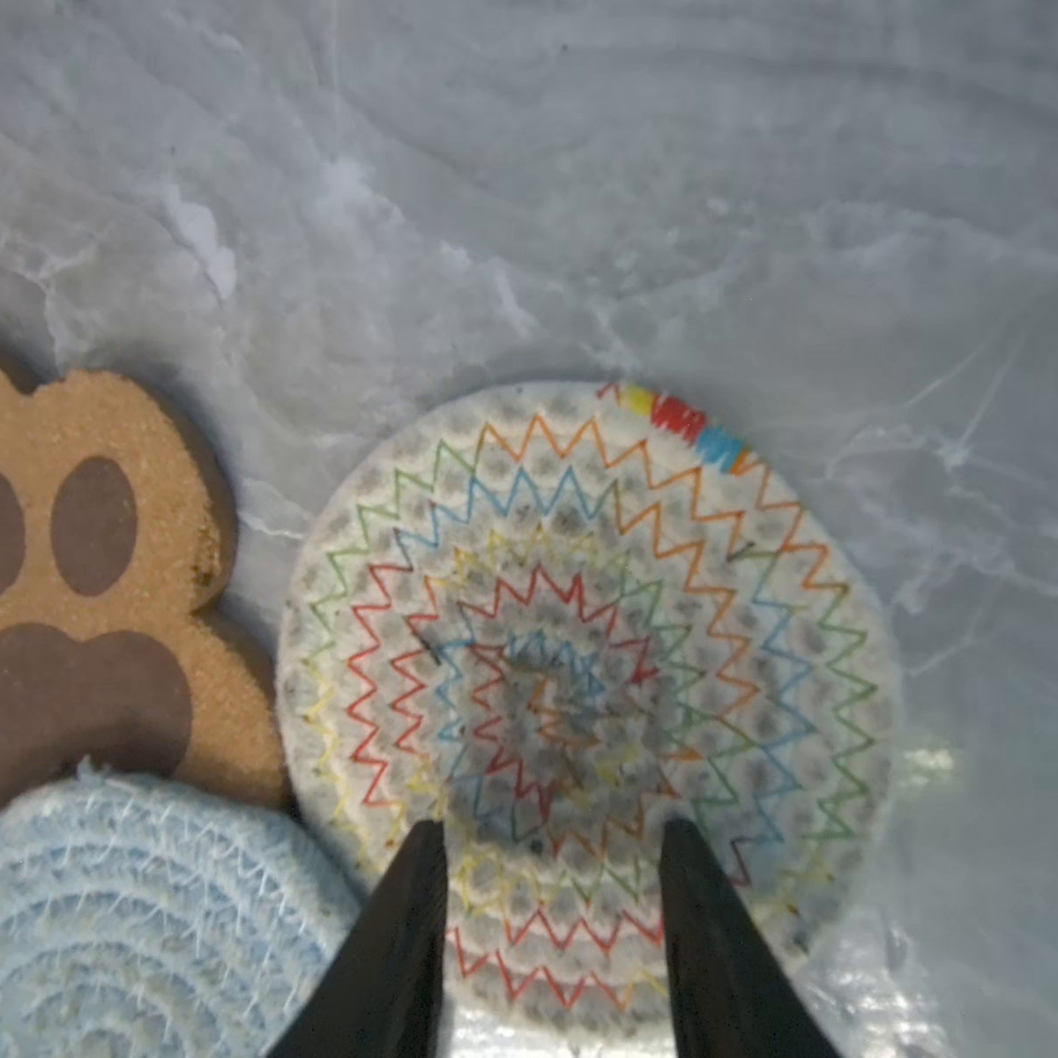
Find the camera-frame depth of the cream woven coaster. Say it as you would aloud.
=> Ten centimetres.
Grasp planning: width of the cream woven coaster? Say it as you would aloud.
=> Ten centimetres.
